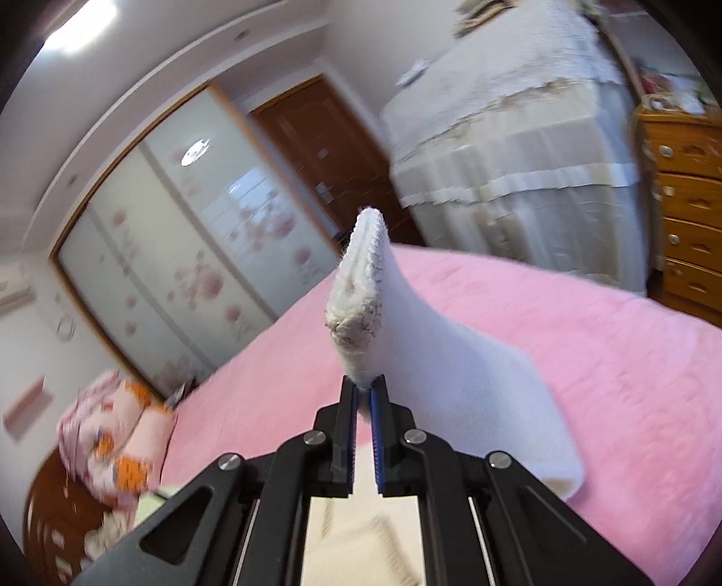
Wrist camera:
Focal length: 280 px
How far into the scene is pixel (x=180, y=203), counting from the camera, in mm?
1661 millimeters.

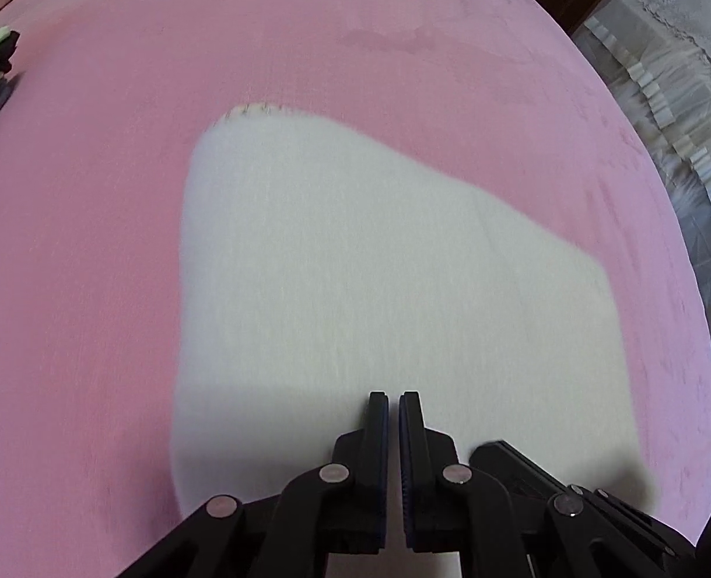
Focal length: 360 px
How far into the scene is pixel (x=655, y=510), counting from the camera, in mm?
208 millimeters.

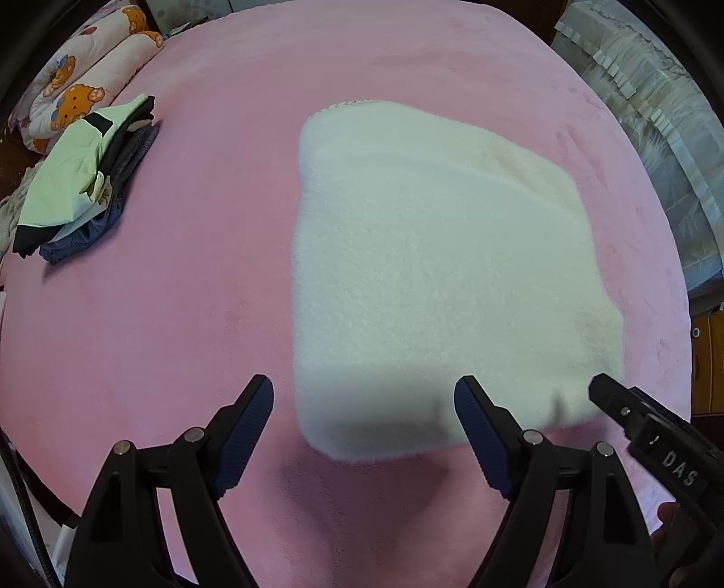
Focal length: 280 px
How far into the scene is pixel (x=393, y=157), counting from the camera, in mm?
214 millimeters.

